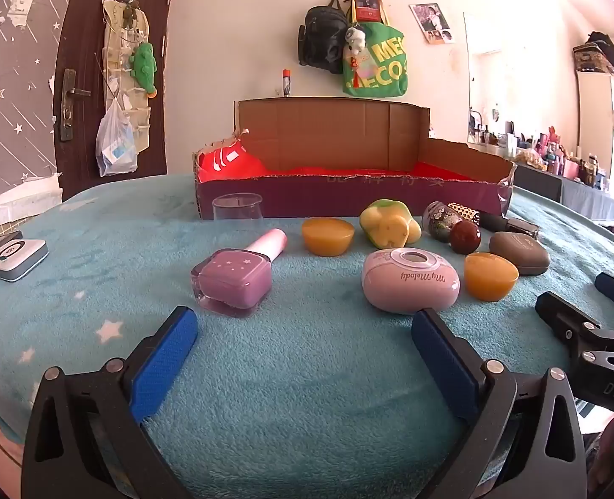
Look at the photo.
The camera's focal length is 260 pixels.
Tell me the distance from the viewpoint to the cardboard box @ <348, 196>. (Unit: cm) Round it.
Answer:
23
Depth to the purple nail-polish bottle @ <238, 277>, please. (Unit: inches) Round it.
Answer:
5
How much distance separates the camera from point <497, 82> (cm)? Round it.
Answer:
104
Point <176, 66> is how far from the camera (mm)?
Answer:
1042
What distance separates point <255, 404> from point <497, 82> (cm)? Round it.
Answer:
188
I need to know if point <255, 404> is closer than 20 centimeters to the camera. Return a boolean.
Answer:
True
